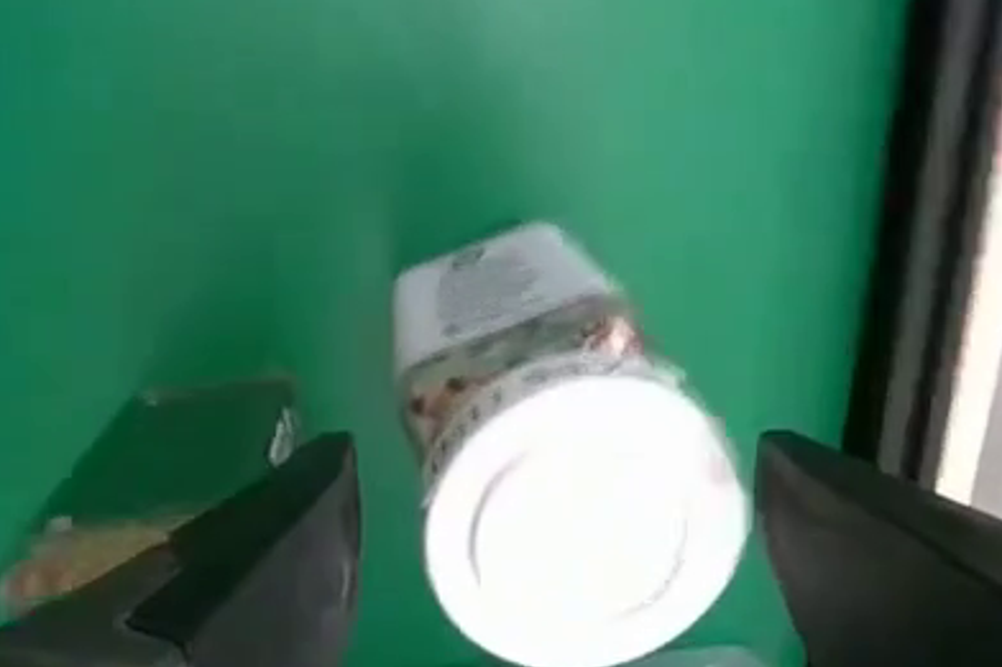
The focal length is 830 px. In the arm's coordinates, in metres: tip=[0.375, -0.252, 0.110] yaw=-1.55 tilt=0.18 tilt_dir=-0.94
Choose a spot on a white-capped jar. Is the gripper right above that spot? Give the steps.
White-capped jar: at (571, 479)
Spot straight below the gripper: (574, 471)
Gap right in the image: about -0.001 m
Gap up in the image: about 0.000 m
Image right, in the arm's axes = (cos(yaw), sin(yaw)) = (cos(-1.55), sin(-1.55)) = (0.021, -1.000)
Image up, in the arm's axes = (-sin(yaw), cos(yaw)) = (1.000, 0.021)
Move = gap right * image right + gap up * image up = -0.001 * (0.021, -1.000) + 0.000 * (1.000, 0.021) = (0.000, 0.001) m
New position = tip + move = (0.375, -0.252) + (0.000, 0.001) = (0.375, -0.251) m
Distance to move = sqrt(0.000^2 + 0.001^2) = 0.001 m
Lined up (within 0.02 m)? 0.001 < 0.02, so yes
